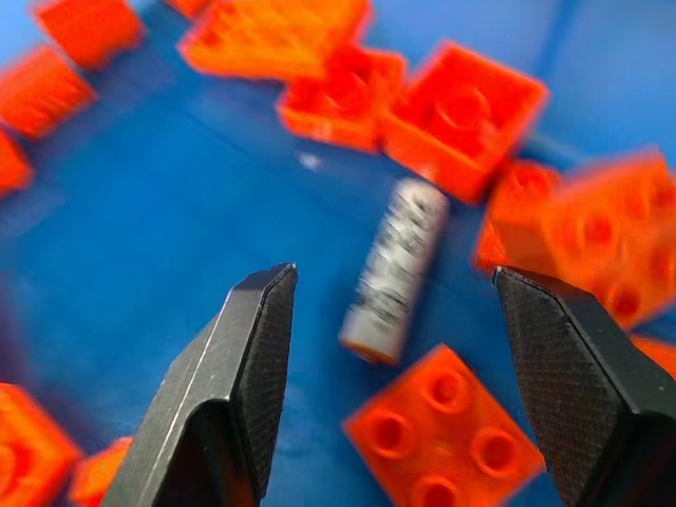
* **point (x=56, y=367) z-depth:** 129 mm
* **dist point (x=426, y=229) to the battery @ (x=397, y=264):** 15 mm
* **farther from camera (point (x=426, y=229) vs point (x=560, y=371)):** point (x=426, y=229)
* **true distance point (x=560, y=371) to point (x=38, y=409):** 137 mm
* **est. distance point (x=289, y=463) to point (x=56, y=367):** 81 mm
